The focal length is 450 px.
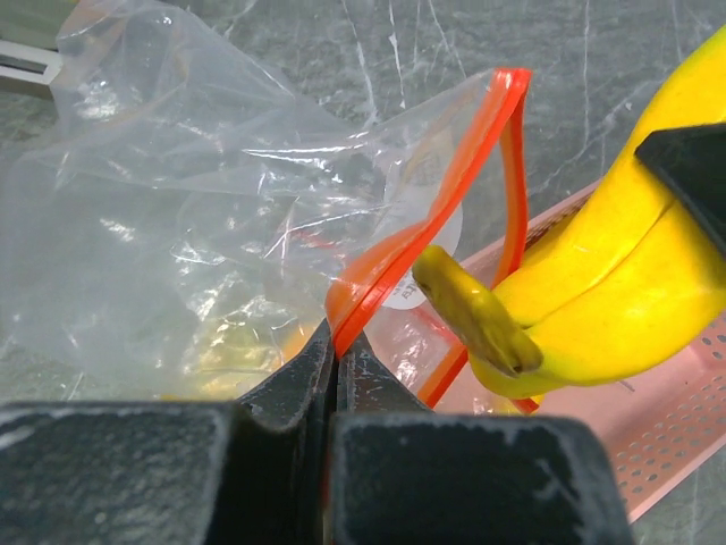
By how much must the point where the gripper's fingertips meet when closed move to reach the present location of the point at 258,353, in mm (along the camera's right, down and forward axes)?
(-81, 41, 193)

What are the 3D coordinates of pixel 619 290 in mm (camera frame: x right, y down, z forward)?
(106, 6, 180)

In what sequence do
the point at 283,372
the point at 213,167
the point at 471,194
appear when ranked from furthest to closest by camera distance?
the point at 471,194 → the point at 213,167 → the point at 283,372

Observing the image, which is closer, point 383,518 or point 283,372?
point 383,518

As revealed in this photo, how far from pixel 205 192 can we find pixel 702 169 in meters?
0.36

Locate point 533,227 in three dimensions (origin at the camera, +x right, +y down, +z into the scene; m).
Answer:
(0.145, -0.040, 0.374)

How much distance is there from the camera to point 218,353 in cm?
35.2

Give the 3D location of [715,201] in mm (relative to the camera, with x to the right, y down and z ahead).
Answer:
(132, -28, 163)

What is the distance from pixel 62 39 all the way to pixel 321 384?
1.551ft

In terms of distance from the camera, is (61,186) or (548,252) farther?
(61,186)

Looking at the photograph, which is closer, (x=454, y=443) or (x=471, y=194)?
(x=454, y=443)

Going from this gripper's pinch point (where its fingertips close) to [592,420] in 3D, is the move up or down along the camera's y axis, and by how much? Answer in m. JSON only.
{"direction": "down", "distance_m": 0.110}

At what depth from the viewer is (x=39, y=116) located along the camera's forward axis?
1.387ft

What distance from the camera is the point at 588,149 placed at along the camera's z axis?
47.3 cm

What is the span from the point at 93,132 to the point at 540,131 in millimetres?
447

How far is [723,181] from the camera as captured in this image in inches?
6.31

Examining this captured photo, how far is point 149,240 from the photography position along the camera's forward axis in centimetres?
39.2

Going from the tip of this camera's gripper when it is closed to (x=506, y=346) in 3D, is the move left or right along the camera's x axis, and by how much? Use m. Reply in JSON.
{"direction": "right", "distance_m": 0.046}

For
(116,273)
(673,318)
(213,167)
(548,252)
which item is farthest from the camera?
(213,167)

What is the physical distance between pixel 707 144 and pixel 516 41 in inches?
16.08

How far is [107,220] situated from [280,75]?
224 mm

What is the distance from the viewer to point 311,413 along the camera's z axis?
0.256 ft

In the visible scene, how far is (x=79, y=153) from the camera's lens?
1.323 feet

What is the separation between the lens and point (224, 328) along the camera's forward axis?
36.1 centimetres

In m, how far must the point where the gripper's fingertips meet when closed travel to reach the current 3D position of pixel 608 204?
0.13

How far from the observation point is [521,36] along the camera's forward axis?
19.94 inches

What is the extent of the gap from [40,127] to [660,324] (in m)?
0.52
